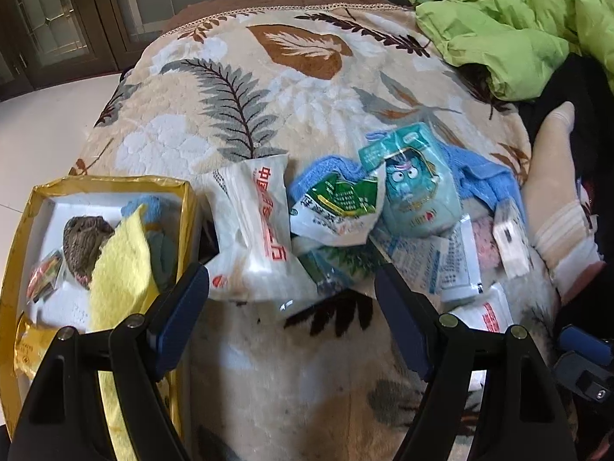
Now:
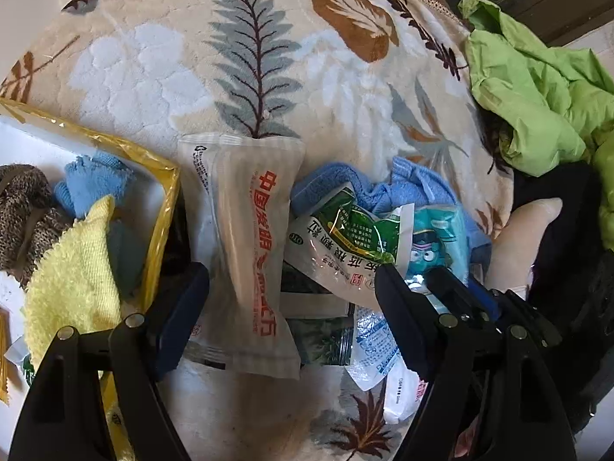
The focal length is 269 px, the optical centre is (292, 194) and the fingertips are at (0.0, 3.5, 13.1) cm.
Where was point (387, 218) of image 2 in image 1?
[365, 179]
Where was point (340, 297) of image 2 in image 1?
[334, 245]
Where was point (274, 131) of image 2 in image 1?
[265, 154]
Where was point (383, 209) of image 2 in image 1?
[364, 176]
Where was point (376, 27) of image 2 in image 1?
[326, 50]
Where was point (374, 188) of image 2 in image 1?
[358, 165]
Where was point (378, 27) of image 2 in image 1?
[328, 49]
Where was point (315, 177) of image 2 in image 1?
[306, 173]
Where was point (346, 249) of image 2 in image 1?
[335, 213]
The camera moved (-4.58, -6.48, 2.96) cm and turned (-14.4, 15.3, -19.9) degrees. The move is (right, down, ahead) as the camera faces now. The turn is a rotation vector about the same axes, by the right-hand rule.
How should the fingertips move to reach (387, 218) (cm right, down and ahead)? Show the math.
Match in image 1: (365, 179)
Lens distortion: small
With the camera's turn undone = (365, 179) rotated by (14.4, -15.3, 19.9) degrees = (306, 126)
Parallax in y = 126 - 218 = -92 px
Pixels from centre = 126 - 194 = -68 px
Depth = (focal length * move down - pixels from centre * move ahead) / parallax = (269 * (-6.48) - (-68) * 2.96) / (-92) = (-1743.12 - (-201.28)) / (-92) = -1541.84 / (-92) = 16.8 cm
Right of the camera: about 6.2 cm
Down from the camera: about 1.5 cm
Offset = (right, down, depth) - fingertips = (6.2, 1.5, 16.8) - (0.0, 3.5, 13.1) = (6.2, -2.0, 3.7) cm
Between the fingers? no
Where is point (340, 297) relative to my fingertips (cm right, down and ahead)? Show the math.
Match in image 1: (334, 245)
Lens distortion: small
With the camera's turn undone = (334, 245) rotated by (14.4, -15.3, 19.9) degrees = (255, 176)
Parallax in y = 176 - 297 = -121 px
Pixels from centre = 176 - 194 = -18 px
Depth = (focal length * move down - pixels from centre * move ahead) / parallax = (269 * (-6.48) - (-18) * 2.96) / (-121) = (-1743.12 - (-53.28)) / (-121) = -1689.84 / (-121) = 14.0 cm
Right of the camera: about 2.7 cm
Down from the camera: about 5.7 cm
Offset = (right, down, depth) - fingertips = (2.7, 5.7, 14.0) - (0.0, 3.5, 13.1) = (2.7, 2.2, 0.9) cm
Between the fingers? no
